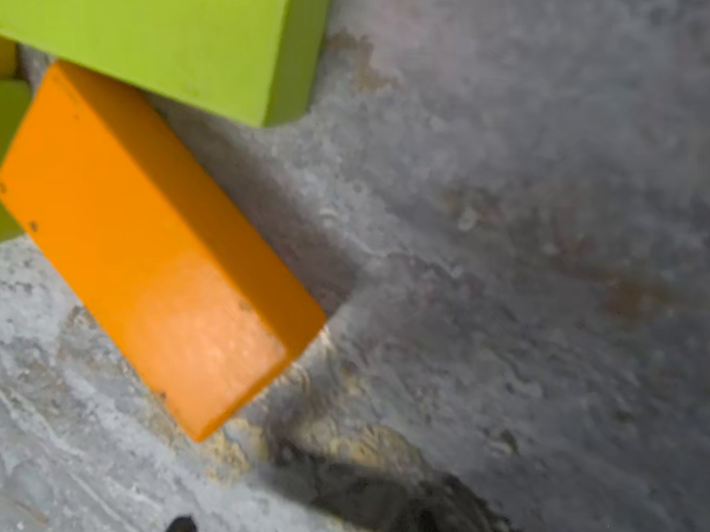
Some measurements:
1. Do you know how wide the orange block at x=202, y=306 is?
0.029 m
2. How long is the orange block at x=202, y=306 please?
0.056 m
